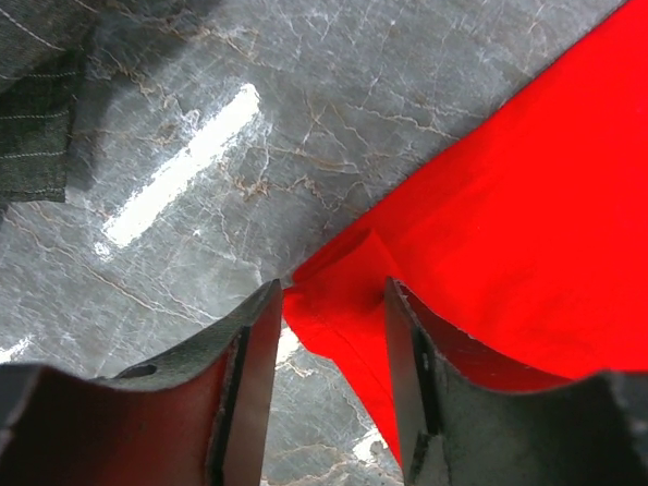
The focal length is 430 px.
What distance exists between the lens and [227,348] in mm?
87

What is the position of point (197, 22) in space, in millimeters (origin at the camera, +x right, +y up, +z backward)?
(-42, 73, -141)

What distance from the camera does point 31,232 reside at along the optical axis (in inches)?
6.25

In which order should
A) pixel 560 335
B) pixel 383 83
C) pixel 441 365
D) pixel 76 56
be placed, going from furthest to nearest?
pixel 560 335 > pixel 383 83 > pixel 76 56 > pixel 441 365

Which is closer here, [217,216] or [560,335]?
[217,216]

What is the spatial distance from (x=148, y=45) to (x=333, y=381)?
147 mm

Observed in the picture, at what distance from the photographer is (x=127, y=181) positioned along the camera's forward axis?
0.155 meters

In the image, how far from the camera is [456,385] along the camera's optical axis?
0.214 feet

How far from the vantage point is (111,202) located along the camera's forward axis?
0.157 metres

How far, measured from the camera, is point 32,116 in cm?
12.9

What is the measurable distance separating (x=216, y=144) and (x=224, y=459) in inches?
4.29

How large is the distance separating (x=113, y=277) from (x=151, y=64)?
8.0 cm

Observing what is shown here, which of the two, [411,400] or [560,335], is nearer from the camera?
[411,400]

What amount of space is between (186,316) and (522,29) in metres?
0.164

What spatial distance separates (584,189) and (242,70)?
0.137 meters

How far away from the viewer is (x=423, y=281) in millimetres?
171

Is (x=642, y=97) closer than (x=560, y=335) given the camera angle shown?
Yes

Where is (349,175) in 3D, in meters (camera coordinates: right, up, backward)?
(0.009, 0.025, -0.159)

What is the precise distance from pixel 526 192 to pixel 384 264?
62 mm

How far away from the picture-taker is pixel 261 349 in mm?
107

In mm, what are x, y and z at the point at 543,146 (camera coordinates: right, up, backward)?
(83, 36, -158)

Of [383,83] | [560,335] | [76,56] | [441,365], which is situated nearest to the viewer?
[441,365]

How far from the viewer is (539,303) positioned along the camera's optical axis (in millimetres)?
177
